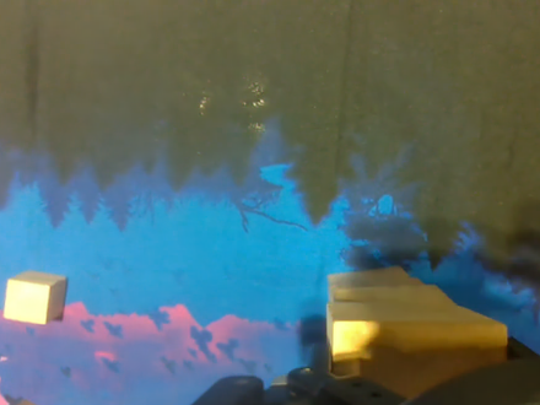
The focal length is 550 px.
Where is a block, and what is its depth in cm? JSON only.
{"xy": [36, 290], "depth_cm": 39.3}
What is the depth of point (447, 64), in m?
0.419
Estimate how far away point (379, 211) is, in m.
0.427
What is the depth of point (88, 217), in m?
0.419
